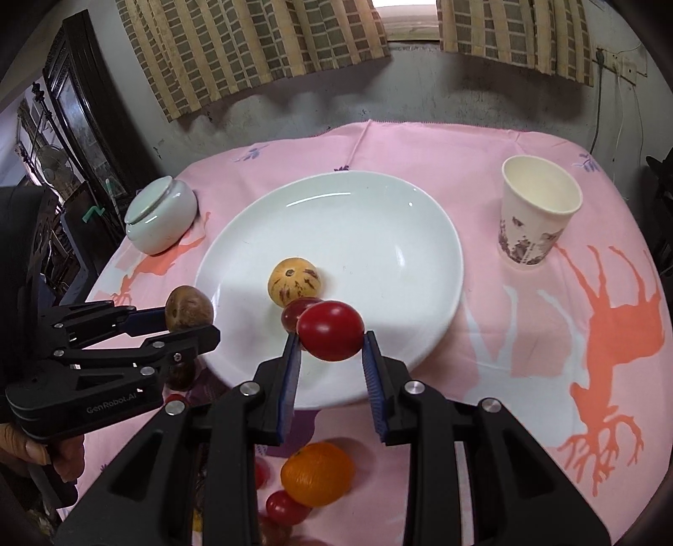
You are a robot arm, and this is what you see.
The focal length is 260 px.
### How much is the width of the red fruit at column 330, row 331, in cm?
Just about 3.1 centimetres.

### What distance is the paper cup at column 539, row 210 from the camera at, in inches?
5.1 inches.

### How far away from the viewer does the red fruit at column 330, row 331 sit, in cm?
11.2 centimetres.

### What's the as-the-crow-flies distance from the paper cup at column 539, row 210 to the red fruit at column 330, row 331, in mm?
It's about 157 millimetres.

